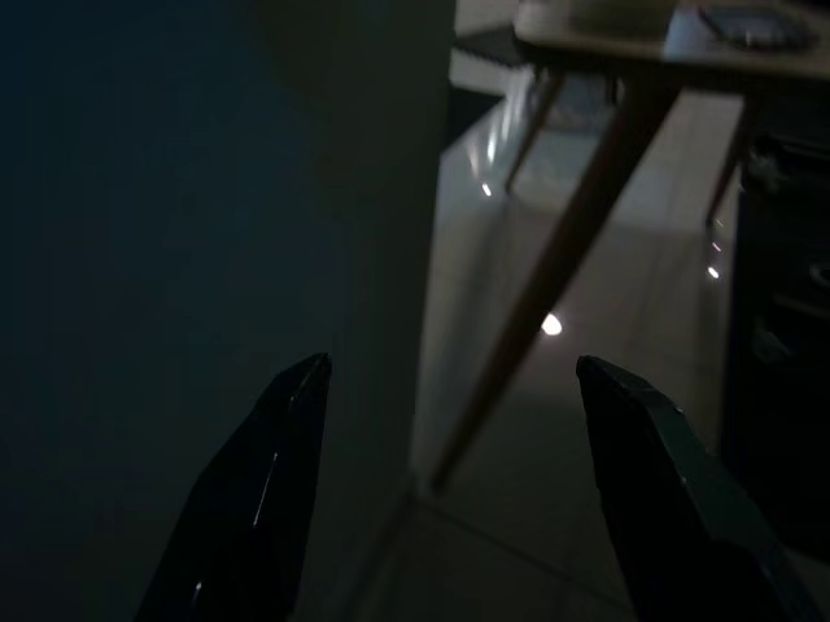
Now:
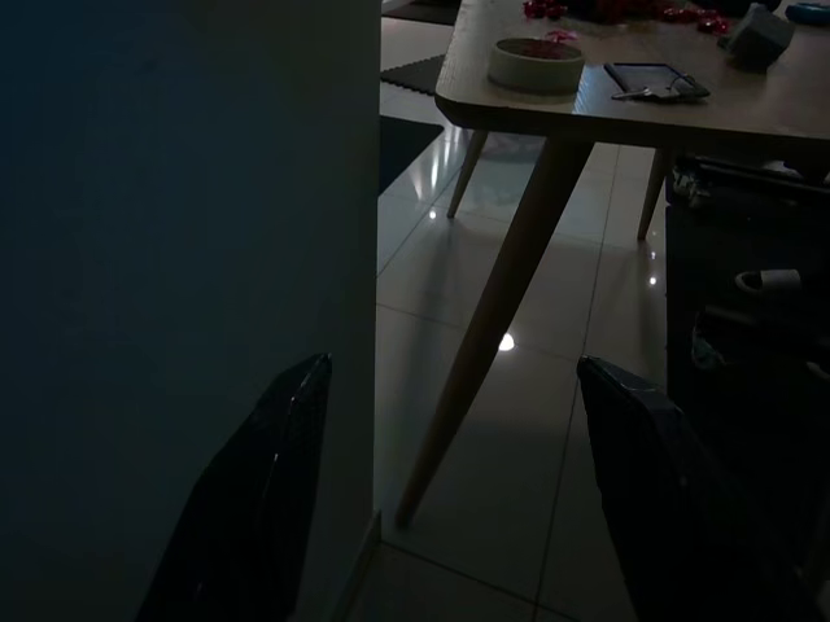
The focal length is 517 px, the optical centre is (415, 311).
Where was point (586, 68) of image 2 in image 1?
[678, 11]
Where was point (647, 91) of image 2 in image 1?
[747, 34]
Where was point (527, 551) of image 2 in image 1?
[561, 528]
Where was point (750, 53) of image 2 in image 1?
out of view
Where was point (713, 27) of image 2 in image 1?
out of view
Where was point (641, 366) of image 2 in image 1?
[695, 355]
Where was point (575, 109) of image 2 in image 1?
[663, 54]
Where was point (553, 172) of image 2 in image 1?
[629, 125]
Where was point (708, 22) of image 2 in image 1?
out of view
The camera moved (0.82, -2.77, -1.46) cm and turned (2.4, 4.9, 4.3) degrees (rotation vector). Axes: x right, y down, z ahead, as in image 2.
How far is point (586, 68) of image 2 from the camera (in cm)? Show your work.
In image 1: (678, 11)
Lens distortion: small
Corrected for the turn = (678, 11) rotated by (-2.4, -4.9, -4.3) degrees = (599, 33)
Shift in y = 33 - 68 = -35 px
Pixels from centre = 33 - 311 = -278 px
Depth = (focal length * move down - pixels from centre * move ahead) / shift = (517 * (-2.77) - (-278) * (-1.46)) / (-35) = (-1432.09 - 405.88) / (-35) = -1837.97 / (-35) = 52.5 cm
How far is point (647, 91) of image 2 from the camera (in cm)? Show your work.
In image 1: (747, 34)
Lens distortion: small
Corrected for the turn = (747, 34) rotated by (-2.4, -4.9, -4.3) degrees = (663, 53)
Shift in y = 53 - 91 = -38 px
Pixels from centre = 53 - 311 = -258 px
Depth = (focal length * move down - pixels from centre * move ahead) / shift = (517 * (-2.77) - (-258) * (-1.46)) / (-38) = (-1432.09 - 376.68) / (-38) = -1808.77 / (-38) = 47.6 cm
